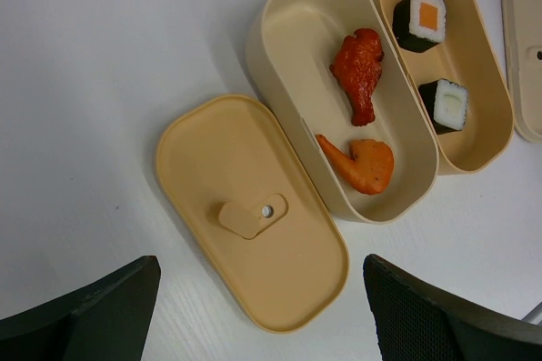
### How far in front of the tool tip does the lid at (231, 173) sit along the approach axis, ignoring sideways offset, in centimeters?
approx. 12 centimeters

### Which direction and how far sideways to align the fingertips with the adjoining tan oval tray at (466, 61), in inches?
right 8 inches

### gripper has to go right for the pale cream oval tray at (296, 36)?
yes

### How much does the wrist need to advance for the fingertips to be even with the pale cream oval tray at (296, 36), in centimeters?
approx. 21 centimeters

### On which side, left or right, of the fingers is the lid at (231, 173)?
left

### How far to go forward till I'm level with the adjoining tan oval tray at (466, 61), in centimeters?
approx. 25 centimeters

